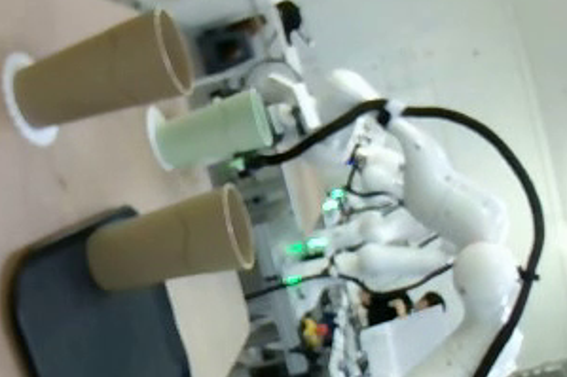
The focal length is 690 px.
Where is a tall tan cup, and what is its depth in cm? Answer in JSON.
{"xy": [129, 65], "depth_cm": 59.2}
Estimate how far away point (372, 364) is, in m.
2.79
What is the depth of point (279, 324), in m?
2.54
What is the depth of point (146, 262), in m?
0.69
